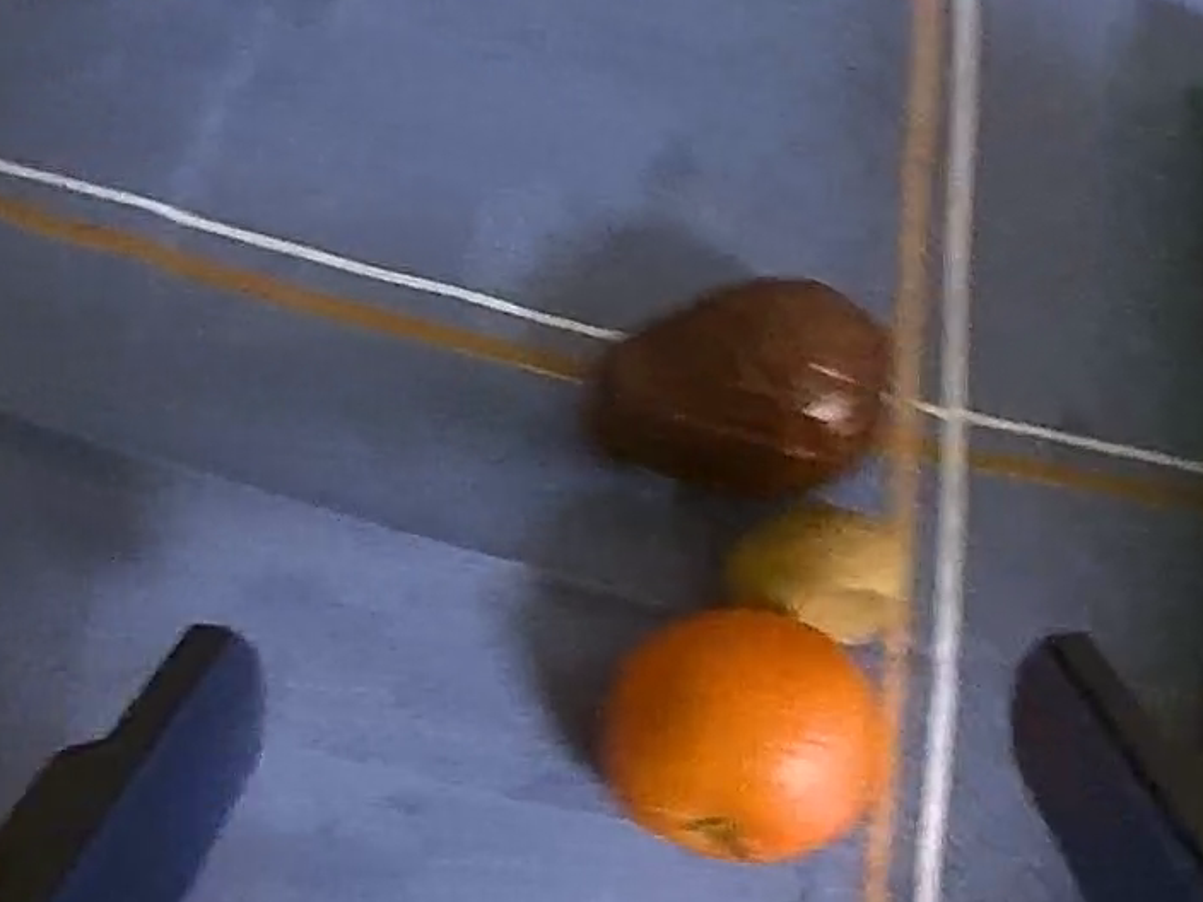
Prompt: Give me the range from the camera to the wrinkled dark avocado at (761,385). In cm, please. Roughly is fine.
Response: Looks like 15 centimetres.

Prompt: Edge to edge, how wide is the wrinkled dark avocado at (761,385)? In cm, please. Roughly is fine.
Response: 4 centimetres wide.

